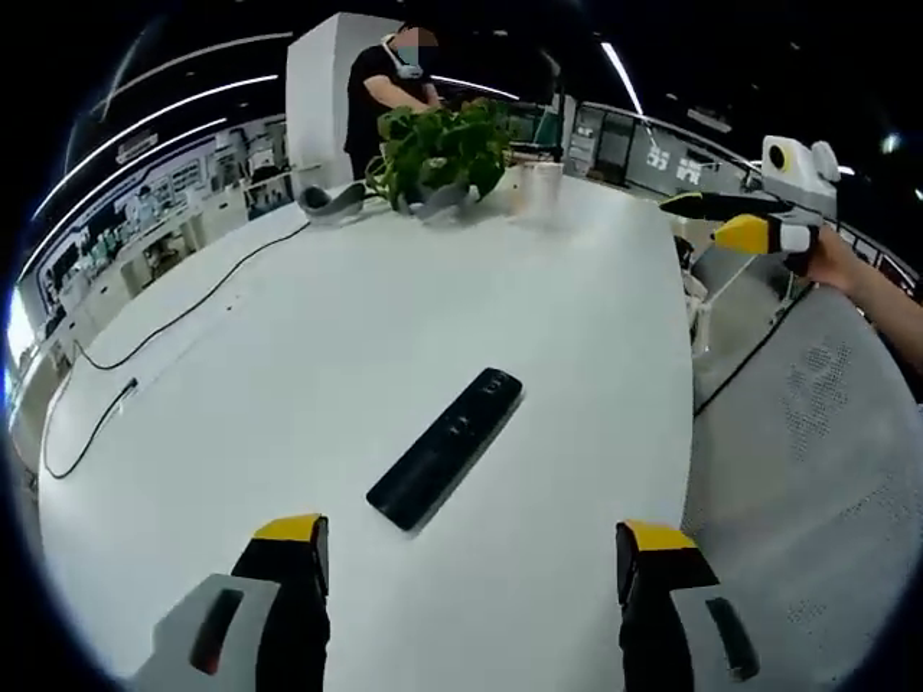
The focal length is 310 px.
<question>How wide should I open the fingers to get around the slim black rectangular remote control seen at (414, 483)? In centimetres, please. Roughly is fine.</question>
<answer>Approximately 4 centimetres.</answer>
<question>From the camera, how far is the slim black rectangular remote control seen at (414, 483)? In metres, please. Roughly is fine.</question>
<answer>Approximately 0.19 metres.</answer>
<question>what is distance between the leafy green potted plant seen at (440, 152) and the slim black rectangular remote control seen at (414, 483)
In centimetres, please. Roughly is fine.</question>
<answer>Approximately 63 centimetres.</answer>
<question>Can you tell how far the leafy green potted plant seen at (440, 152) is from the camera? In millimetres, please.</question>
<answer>Approximately 512 millimetres.</answer>
